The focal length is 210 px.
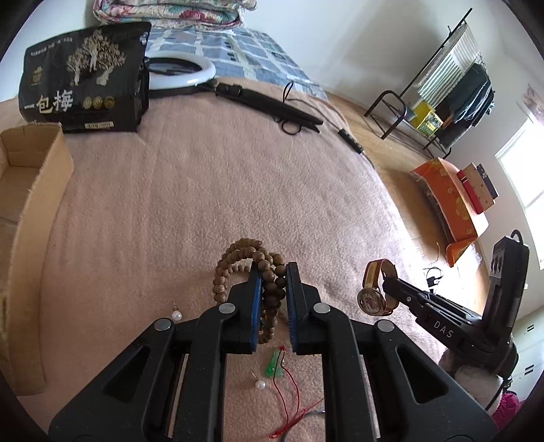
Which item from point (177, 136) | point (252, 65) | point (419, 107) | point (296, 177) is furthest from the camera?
point (419, 107)

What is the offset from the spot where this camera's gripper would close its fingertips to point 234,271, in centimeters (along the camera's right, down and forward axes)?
(-3.7, 2.1, 6.6)

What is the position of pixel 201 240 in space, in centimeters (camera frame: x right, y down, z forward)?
(-6.9, 2.5, 19.3)

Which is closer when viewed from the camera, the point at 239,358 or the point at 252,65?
the point at 239,358

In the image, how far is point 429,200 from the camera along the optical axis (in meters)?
1.33

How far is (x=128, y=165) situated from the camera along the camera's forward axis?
0.20 metres

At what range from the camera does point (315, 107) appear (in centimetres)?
44.2

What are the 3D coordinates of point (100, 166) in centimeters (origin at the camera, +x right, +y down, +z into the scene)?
(-20.2, -5.6, 17.9)

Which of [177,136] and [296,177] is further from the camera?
[296,177]

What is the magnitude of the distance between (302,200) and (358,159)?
0.22 metres

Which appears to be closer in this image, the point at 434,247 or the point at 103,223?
the point at 103,223

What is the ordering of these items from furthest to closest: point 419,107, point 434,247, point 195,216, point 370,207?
point 419,107
point 434,247
point 370,207
point 195,216

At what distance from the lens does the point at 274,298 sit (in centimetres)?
11.0

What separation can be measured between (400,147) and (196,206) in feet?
6.81

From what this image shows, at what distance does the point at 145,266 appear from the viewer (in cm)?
15.7

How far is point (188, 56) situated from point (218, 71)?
8.9 centimetres

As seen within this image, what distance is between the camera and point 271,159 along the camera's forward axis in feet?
0.97

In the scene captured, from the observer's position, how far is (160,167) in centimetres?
21.5

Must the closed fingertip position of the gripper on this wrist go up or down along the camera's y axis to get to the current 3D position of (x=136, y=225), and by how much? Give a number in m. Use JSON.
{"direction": "up", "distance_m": 0.024}

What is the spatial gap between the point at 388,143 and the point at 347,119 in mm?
472

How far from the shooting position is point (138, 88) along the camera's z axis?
0.19m

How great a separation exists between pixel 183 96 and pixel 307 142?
0.24 metres

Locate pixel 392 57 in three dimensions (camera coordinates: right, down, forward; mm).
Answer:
(1096, -1440, 1281)

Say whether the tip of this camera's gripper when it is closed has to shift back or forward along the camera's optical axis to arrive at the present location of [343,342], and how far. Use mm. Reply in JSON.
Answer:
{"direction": "back", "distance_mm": 71}

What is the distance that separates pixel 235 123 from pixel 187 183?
0.14m

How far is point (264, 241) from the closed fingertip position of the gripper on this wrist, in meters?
0.09

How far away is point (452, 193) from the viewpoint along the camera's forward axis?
107.0cm
